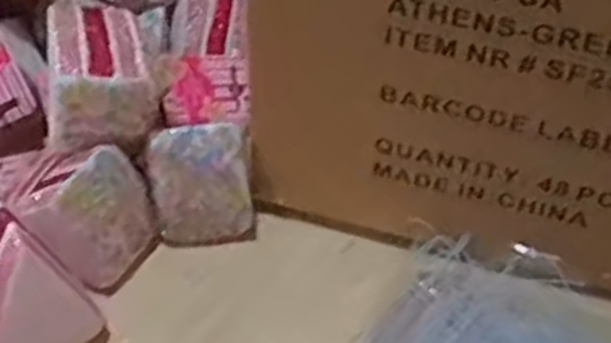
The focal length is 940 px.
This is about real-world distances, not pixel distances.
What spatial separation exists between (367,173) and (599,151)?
122 mm

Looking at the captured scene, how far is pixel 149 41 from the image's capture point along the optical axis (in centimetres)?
59.0

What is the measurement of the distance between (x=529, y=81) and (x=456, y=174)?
74 mm

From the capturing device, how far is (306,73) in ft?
1.574

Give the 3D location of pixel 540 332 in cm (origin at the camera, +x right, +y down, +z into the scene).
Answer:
(11.8, 8.1, 47.8)

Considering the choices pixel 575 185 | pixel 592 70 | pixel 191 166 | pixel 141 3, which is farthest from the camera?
pixel 141 3

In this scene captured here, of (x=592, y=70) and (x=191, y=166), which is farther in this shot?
(x=191, y=166)

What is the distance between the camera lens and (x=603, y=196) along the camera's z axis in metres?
0.465

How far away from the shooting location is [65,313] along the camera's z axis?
0.459m

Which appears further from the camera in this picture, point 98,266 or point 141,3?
point 141,3

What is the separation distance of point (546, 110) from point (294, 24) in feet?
0.422

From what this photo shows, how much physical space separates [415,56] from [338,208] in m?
0.124

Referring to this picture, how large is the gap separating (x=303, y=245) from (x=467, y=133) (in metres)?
0.126

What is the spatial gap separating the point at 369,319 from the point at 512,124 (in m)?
0.126

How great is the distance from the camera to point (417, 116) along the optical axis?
0.467 meters

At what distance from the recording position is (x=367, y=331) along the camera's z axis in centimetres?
48.7

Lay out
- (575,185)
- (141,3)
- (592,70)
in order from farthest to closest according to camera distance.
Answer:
(141,3) > (575,185) > (592,70)

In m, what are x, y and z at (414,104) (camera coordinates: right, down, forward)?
(0.054, -0.033, 0.462)

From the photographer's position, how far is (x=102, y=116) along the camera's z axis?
49.1 centimetres

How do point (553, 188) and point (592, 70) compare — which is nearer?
point (592, 70)

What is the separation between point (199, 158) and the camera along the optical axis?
0.514 meters

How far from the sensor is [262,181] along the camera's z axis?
545 millimetres

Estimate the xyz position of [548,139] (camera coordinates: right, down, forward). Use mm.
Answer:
(116, -15, 452)
